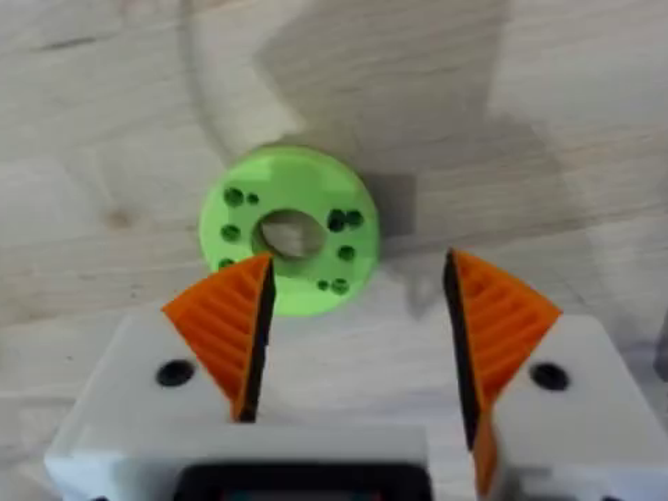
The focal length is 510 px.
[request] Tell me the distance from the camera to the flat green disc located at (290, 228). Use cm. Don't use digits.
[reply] Twenty-seven centimetres
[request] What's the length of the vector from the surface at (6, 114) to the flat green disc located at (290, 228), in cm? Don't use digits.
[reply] Fourteen centimetres
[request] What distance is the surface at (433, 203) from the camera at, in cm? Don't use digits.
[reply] Twenty-six centimetres
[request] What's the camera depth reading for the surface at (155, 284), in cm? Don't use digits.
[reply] Twenty-nine centimetres
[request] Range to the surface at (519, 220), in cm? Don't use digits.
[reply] Twenty-six centimetres
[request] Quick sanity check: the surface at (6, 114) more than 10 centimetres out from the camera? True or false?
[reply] True
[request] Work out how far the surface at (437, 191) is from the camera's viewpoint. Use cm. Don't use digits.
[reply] Twenty-five centimetres
